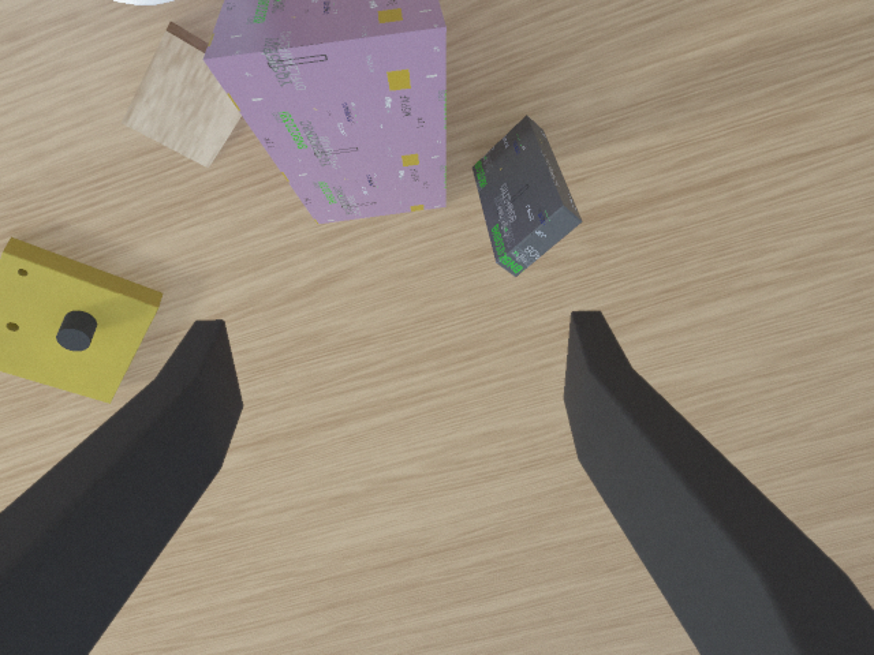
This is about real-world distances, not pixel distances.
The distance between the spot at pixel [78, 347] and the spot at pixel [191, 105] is 16.5cm.
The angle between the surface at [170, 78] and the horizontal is 11 degrees.
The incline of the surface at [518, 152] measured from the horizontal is 90 degrees.
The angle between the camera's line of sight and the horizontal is 47 degrees.
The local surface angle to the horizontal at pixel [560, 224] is 0 degrees.
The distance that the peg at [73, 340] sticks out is 1.6cm.
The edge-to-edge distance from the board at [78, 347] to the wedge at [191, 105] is 9.5cm.
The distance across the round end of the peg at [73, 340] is 1.8cm.
